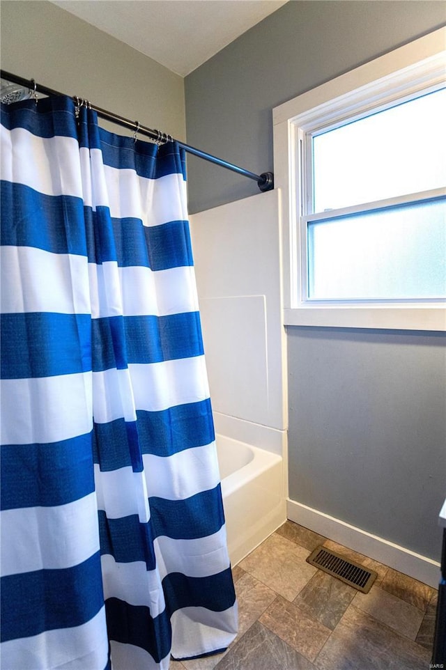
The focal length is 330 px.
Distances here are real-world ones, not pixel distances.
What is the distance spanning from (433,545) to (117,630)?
1.24 metres

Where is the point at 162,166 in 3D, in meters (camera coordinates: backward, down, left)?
(-1.14, -0.58, 0.21)

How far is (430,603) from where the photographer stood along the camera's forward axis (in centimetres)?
128

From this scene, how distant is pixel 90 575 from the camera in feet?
2.91

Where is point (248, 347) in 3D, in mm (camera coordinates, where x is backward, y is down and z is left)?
(-1848, 69, -143)

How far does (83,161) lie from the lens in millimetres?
925

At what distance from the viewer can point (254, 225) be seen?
175cm

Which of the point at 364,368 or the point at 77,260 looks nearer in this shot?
the point at 77,260

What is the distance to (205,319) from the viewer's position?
2.04 m

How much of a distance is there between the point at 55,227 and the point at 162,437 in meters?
0.71

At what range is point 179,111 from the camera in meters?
2.08

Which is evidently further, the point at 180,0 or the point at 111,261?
the point at 180,0

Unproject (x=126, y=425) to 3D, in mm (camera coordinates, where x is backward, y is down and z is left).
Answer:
(-1005, 278, 295)

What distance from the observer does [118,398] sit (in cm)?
100

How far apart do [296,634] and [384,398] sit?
94 cm

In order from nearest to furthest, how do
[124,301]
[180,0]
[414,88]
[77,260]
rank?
[77,260]
[124,301]
[414,88]
[180,0]

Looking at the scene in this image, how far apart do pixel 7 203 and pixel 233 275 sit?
1222 millimetres

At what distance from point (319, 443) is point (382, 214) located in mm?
1108

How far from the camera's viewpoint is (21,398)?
0.82 m

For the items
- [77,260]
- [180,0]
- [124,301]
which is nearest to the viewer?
[77,260]

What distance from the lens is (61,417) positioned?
0.84 metres

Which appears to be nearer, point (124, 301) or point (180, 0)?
point (124, 301)

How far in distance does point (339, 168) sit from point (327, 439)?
1.31 metres
